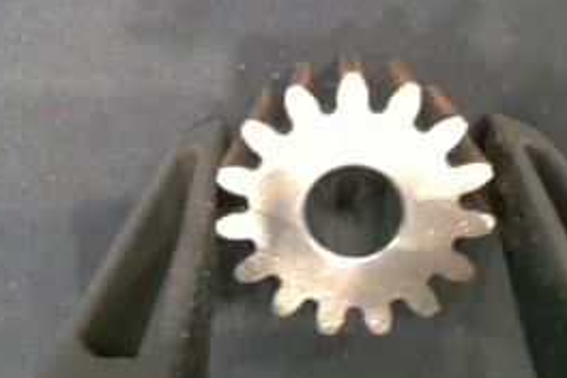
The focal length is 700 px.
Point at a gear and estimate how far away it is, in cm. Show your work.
Location: (357, 144)
Edges: (253, 110), (438, 274)
Size in pixels = sqrt((438 - 253)**2 + (274 - 110)**2) = 247 px
Actual size ~ 3.8 cm
Distance from the camera = focal length * actual size / size in pixels = 700 * 3.8 / 247 = 10.8 cm
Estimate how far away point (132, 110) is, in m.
0.128
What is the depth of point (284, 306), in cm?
11.1
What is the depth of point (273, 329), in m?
0.140
